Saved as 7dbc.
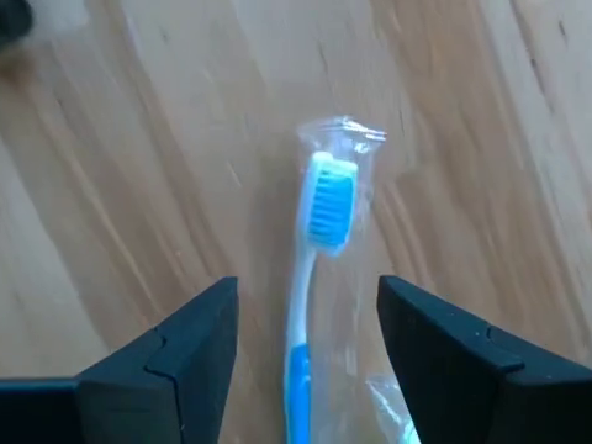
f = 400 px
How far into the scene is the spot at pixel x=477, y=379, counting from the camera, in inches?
2.5 in
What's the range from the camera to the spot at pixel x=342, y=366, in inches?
5.7 in
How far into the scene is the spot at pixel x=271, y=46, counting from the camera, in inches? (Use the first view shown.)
5.2 in
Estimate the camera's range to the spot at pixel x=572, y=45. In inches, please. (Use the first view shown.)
5.5 in
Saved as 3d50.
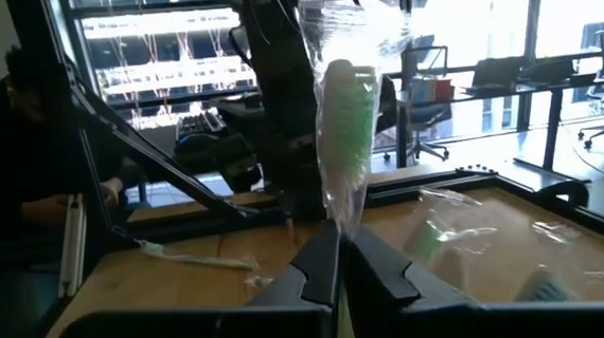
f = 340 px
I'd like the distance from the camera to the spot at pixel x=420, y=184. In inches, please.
27.5 in
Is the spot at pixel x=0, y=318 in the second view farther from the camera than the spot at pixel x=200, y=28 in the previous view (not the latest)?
Yep
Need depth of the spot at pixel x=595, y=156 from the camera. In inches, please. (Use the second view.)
116.1 in
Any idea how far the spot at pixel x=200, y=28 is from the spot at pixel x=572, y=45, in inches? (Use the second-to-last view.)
5.0 in
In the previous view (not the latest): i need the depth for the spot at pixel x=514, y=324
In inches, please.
5.8 in
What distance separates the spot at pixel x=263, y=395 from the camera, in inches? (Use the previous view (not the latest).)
5.7 in
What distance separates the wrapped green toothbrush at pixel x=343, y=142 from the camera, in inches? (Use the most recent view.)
3.9 in
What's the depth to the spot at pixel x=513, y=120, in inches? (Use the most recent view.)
143.0 in
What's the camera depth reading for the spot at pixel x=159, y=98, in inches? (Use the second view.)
129.6 in
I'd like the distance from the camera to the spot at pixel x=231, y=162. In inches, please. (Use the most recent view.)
36.0 in
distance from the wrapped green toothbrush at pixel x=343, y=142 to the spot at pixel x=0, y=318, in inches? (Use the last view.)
50.6 in
